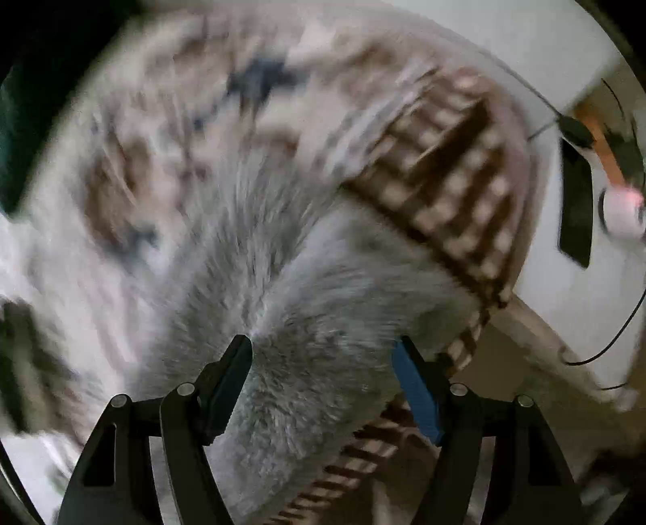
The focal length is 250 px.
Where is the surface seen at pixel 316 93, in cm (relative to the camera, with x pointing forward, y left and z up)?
(17.2, 0.4, 15.5)

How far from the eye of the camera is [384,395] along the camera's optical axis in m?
0.155

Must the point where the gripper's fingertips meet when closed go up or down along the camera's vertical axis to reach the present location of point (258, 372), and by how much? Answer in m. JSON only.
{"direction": "down", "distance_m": 0.033}

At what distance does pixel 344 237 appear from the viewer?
156 millimetres

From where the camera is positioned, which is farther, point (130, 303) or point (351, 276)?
point (130, 303)

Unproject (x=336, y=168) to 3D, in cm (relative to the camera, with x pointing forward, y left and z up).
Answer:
(16.6, -1.1, 7.6)

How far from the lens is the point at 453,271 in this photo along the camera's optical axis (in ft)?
0.508

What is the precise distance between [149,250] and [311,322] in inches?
6.59

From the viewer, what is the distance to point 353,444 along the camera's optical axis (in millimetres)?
166

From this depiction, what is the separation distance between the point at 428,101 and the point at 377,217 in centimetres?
12.4

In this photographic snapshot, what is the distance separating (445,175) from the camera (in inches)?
6.24

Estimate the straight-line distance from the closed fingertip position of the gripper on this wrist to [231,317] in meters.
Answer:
0.078

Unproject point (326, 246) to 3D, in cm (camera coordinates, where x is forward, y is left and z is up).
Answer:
(15.6, -0.4, 1.8)

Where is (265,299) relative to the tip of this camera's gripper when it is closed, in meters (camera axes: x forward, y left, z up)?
(0.034, 0.039, 0.019)

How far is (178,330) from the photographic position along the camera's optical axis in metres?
0.179

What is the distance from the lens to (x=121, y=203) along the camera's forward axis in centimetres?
19.6

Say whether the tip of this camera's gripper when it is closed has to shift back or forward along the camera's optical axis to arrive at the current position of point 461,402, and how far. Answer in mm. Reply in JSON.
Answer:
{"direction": "back", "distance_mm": 67}

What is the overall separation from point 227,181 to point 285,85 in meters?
0.107

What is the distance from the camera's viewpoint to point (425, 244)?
15.8 centimetres

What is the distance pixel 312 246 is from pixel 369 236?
3.7cm

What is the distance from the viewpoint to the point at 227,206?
0.570 feet

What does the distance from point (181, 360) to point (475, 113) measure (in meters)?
0.338

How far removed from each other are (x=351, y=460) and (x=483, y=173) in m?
0.266
